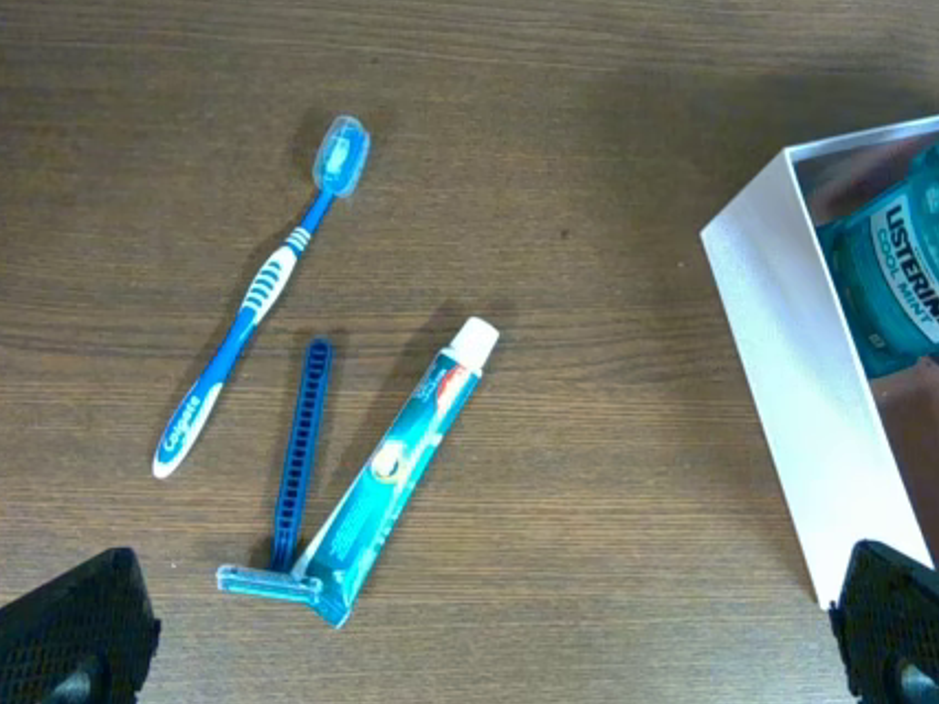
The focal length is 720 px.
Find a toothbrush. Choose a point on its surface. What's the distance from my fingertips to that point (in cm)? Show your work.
Where the fingertips would meet: pixel (493, 583), depth: about 9.5 cm
Toothbrush: pixel (346, 146), depth: about 33.8 cm
Forward = object depth - fingertip depth = 33.8 - 9.5 = 24.3 cm
Right of the fingertips: about -7.2 cm
Down from the fingertips: about -12.1 cm
Straight-line distance = sqrt(forward^2 + right^2 + down^2) = sqrt(24.3^2 + (-7.2)^2 + (-12.1)^2) = 28.1 cm
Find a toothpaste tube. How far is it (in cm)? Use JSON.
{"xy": [326, 579], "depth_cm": 30.3}
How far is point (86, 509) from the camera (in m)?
0.314
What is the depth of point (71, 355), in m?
0.329
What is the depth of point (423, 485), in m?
0.327
